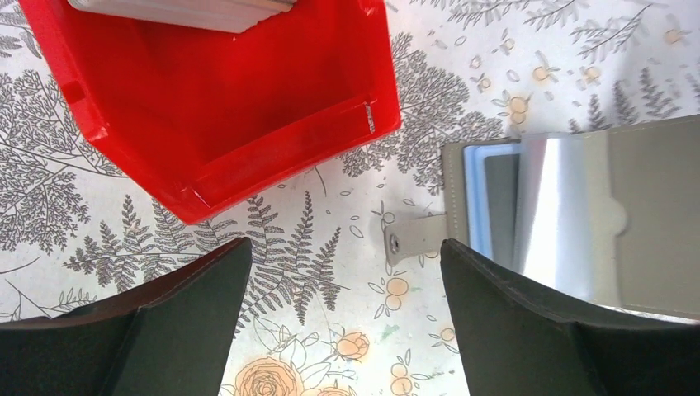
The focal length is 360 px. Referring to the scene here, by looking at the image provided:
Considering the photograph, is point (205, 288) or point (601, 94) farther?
point (601, 94)

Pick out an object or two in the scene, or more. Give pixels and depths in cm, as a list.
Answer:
- red bin (223, 107): 20.4 cm
- card holder (651, 206): 18.3 cm

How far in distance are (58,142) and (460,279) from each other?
227 mm

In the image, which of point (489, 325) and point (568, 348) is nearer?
point (568, 348)

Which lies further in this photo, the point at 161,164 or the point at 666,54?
the point at 666,54

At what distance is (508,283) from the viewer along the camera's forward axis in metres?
0.096

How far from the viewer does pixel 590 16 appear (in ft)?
0.712

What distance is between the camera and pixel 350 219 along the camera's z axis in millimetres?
210

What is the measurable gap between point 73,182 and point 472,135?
0.234 m

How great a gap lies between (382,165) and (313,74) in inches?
2.61

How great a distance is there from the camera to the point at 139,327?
0.233 ft

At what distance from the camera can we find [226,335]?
12.1cm

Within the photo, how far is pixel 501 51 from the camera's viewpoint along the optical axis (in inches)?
8.43

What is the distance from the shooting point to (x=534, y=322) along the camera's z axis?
7.6cm

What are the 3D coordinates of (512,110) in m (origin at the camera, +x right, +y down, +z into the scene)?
(0.097, -0.056, 0.215)

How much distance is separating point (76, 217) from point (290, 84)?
5.69 inches

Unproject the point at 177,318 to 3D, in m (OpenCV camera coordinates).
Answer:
(-0.043, 0.029, 0.087)

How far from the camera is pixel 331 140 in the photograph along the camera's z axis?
175 mm
